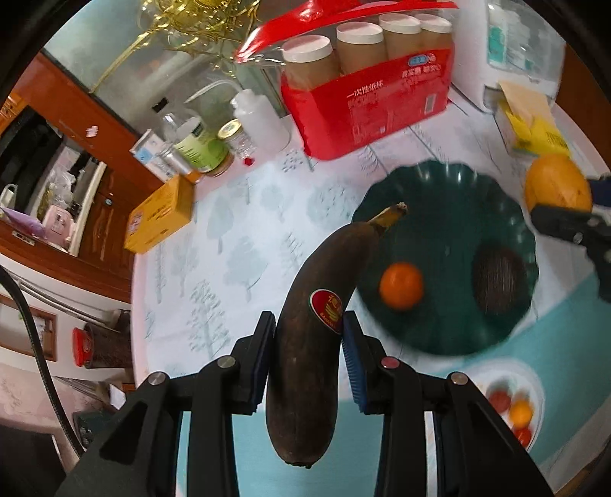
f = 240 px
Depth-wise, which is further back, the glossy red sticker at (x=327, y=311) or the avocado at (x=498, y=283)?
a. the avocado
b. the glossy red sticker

a

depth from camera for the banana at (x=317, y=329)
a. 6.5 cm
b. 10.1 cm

b

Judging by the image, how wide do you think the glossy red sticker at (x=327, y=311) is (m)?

0.020 m

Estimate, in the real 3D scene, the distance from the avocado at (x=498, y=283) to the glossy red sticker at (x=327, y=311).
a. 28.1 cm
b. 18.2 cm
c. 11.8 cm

b

